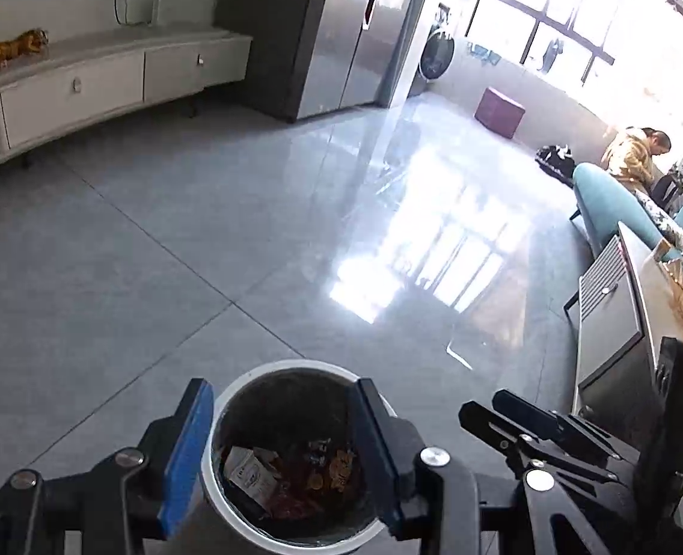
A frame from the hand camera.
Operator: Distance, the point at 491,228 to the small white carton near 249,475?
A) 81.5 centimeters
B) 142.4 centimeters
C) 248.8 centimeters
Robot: B)
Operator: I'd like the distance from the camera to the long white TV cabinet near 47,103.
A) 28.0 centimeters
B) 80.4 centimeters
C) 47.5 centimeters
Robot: B)
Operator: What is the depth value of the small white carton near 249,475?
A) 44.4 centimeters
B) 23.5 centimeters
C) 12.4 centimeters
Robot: A)
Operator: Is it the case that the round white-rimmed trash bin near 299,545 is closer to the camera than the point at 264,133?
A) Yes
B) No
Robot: A)
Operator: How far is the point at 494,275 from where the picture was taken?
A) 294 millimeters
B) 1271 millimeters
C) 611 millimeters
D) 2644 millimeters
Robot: B)
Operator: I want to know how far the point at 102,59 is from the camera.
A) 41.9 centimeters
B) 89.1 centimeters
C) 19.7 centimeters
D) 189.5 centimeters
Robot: B)
